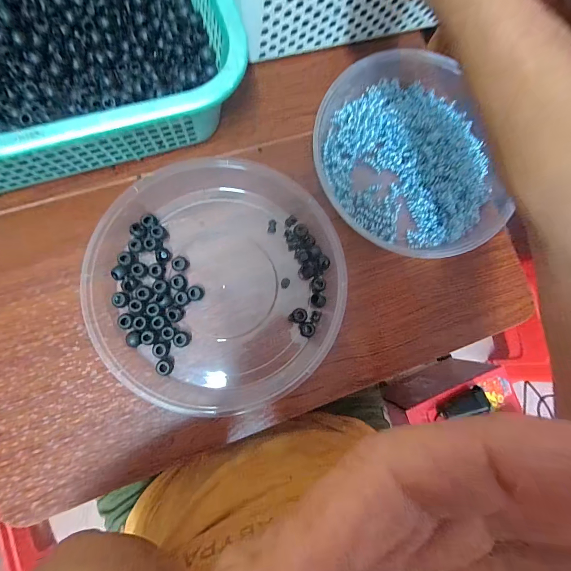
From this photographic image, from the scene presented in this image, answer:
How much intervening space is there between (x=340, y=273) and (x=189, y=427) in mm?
208

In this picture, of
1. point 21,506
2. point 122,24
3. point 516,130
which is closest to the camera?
point 516,130

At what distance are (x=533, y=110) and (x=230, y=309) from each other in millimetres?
273

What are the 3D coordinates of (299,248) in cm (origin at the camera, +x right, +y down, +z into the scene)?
(1.4, -3.9, 31.9)

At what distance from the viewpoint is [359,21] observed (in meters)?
0.341

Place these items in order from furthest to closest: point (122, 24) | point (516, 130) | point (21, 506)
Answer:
point (122, 24)
point (21, 506)
point (516, 130)

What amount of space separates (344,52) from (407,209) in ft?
0.721

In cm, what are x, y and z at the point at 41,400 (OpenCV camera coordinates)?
(-22.7, 10.7, 28.1)

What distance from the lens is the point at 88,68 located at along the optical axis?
0.308 metres

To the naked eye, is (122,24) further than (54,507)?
Yes

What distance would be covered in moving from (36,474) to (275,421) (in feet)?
0.723

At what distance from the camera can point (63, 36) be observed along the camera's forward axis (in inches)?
11.68

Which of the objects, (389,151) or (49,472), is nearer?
(49,472)

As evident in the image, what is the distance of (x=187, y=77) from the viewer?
0.285 m

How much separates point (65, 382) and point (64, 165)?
20.3 centimetres

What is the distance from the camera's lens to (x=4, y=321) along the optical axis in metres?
0.283

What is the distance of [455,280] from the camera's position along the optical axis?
34.0cm

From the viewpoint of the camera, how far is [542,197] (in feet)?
0.590

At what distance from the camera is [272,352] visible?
30.9cm

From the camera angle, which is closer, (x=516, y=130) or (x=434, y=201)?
(x=516, y=130)

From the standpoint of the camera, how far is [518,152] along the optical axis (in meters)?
0.184

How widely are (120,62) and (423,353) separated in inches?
17.53

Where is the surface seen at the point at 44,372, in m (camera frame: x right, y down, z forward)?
(-0.227, 0.082, 0.284)
